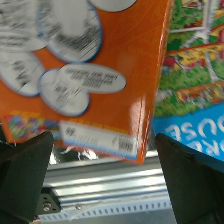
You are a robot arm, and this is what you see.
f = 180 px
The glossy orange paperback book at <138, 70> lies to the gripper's right.
